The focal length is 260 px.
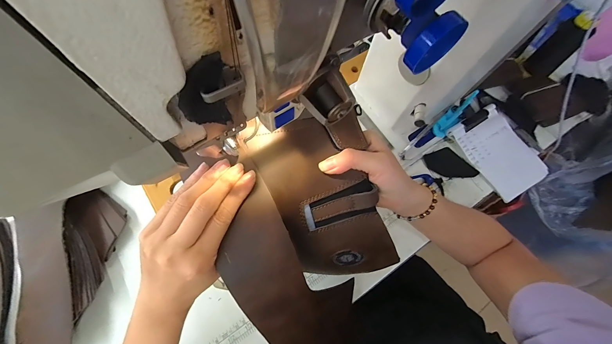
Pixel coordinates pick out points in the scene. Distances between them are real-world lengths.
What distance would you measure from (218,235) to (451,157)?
40.6 cm

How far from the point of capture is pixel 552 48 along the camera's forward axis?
47.6 cm

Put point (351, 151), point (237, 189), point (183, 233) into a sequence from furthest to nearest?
point (351, 151)
point (237, 189)
point (183, 233)

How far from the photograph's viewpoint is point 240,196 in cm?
22.2

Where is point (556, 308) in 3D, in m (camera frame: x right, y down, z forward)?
(0.226, 0.123, 0.236)

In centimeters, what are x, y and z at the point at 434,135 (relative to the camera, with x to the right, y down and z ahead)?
(22.7, -6.5, 46.2)

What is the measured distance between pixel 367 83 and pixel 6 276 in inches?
24.08

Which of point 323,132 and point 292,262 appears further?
point 323,132

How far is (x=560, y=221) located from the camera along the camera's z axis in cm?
57.8

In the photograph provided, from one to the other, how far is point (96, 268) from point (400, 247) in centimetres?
42.9

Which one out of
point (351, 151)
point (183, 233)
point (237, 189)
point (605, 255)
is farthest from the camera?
point (605, 255)

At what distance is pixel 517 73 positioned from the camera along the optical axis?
499 mm

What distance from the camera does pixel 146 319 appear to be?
0.221 metres

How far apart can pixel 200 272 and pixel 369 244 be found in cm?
16.6

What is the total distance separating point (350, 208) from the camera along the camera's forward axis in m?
0.258

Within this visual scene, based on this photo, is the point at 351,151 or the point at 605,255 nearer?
the point at 351,151

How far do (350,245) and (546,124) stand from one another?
44.1cm

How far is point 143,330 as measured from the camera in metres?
0.223

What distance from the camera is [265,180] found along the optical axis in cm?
23.9

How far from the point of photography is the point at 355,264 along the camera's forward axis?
0.976 feet

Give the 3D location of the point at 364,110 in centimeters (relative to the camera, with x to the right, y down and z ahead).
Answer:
(10.7, -11.4, 48.1)

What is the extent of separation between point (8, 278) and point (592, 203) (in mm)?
1070

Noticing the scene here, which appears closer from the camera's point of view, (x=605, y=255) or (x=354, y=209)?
(x=354, y=209)
